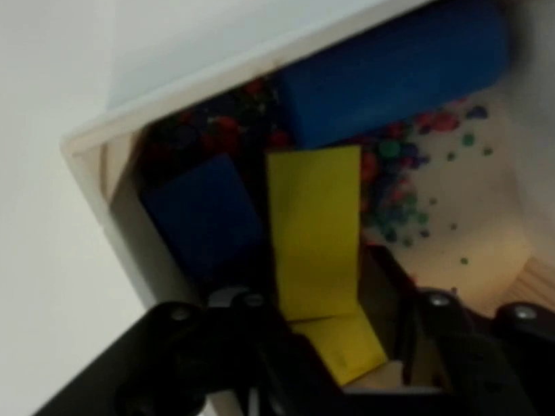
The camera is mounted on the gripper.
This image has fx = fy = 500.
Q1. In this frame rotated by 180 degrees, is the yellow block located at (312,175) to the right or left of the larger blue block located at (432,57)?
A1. right

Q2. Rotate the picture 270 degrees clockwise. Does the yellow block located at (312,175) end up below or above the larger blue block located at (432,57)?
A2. below

